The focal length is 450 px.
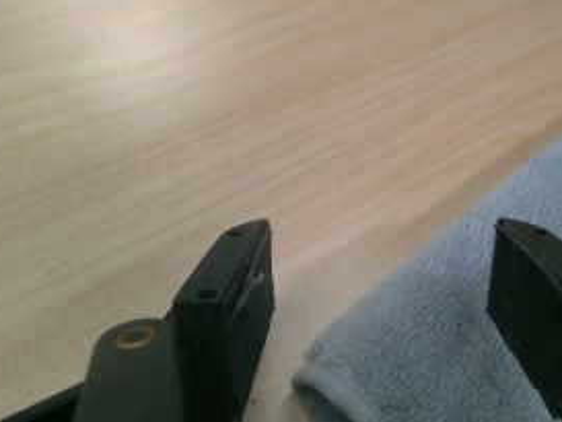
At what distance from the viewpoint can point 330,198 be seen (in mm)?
151

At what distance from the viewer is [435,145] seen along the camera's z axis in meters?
0.17

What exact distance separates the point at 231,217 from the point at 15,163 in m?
0.07

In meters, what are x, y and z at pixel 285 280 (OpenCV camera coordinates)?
(0.002, 0.021, 0.134)

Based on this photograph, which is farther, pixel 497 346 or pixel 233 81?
pixel 233 81

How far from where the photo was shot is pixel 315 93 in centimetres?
17.8

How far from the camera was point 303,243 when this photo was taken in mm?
141

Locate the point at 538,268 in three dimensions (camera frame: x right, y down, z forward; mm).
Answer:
(47, 11, 76)

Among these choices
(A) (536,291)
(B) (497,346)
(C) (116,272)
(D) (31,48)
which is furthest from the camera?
(D) (31,48)

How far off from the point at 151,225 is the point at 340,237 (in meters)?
0.06

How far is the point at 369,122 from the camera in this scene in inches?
6.82

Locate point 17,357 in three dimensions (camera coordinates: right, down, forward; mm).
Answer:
(-63, 36, 116)

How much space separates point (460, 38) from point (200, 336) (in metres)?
0.20

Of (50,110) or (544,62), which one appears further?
(544,62)

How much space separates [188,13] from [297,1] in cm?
5.1

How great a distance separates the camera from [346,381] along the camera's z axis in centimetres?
9.3

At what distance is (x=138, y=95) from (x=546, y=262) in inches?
5.65

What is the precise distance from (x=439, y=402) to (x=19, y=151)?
5.55 inches

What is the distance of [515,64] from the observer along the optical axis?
0.20 meters

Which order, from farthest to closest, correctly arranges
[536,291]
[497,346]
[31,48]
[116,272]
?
[31,48] > [116,272] > [497,346] > [536,291]

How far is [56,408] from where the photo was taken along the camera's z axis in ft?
0.22

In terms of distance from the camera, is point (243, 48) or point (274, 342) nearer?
point (274, 342)

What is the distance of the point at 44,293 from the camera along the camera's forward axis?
12.5 cm
